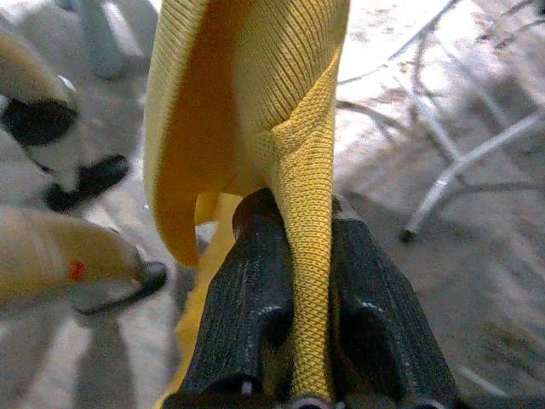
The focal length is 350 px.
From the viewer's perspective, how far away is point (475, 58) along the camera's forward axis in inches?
43.00

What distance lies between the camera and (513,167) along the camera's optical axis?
0.993 meters

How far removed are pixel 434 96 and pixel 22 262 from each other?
106.5 cm

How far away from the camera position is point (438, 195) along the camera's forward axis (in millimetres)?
835

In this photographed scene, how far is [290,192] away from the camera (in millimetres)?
65

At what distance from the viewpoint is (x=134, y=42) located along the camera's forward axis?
0.867m

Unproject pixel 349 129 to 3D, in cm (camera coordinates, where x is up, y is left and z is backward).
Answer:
(19.4, -20.8, -92.0)

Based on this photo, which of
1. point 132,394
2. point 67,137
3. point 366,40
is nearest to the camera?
point 67,137

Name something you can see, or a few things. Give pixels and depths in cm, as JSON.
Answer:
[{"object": "ribbed yellow strip", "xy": [311, 280], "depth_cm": 6.1}]

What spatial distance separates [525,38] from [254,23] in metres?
1.496

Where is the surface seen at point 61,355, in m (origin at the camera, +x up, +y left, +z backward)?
(-0.300, 0.409, -0.668)

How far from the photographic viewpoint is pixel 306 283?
6.1 cm

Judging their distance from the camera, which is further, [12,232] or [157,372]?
[157,372]

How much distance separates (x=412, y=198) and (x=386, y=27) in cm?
54.2

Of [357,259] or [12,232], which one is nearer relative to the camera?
[357,259]

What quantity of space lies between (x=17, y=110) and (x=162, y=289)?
435 millimetres

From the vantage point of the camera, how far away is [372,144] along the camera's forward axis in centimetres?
92.0

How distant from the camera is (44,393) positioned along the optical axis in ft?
2.130
